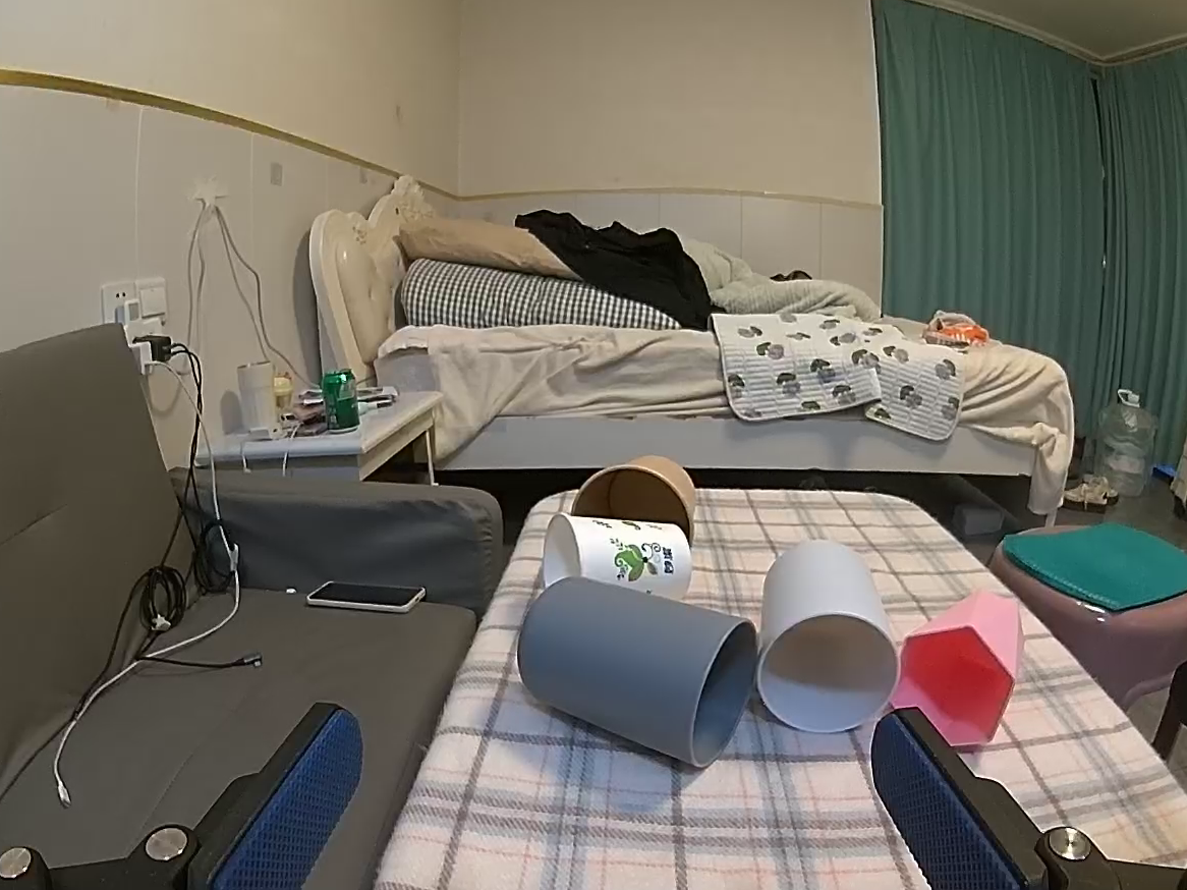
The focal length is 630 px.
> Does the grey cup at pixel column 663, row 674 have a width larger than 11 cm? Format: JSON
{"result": false}
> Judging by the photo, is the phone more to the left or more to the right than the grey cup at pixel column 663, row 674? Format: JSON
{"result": "left"}
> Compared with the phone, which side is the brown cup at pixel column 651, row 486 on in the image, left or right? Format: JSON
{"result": "right"}
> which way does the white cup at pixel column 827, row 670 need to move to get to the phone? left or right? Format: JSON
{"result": "left"}
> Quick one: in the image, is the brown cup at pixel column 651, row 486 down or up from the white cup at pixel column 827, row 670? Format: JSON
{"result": "up"}
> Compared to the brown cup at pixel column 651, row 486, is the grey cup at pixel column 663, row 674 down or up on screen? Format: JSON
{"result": "down"}
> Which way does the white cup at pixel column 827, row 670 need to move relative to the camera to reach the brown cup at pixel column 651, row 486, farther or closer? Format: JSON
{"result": "farther"}
